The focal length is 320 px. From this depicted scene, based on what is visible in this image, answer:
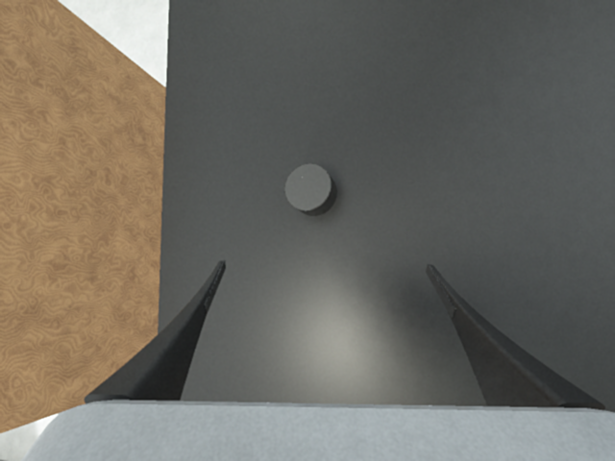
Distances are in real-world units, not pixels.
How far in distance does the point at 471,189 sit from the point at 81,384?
0.699 m

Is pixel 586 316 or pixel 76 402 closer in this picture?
pixel 586 316

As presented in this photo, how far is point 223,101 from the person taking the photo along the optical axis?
0.356m

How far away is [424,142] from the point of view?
0.280m

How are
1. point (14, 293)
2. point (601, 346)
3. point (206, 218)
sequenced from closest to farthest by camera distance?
point (601, 346) → point (206, 218) → point (14, 293)

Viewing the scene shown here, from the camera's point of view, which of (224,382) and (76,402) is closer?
(224,382)

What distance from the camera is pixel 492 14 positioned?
280mm

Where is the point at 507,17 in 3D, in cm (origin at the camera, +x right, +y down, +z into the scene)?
(17.0, -18.1, 27.5)

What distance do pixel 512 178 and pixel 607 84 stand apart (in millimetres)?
95

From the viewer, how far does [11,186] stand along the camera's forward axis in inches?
20.20

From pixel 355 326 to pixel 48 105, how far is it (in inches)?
26.30

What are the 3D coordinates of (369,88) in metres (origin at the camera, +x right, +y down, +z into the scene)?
(0.058, -0.133, 0.304)

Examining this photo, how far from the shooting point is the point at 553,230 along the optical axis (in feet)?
0.783

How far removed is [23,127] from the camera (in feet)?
1.772

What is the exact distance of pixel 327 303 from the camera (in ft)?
0.926

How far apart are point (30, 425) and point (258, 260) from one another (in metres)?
1.469

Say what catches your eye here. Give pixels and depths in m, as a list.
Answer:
- cylinder (310, 189): 0.279 m

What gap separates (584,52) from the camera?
9.93 inches
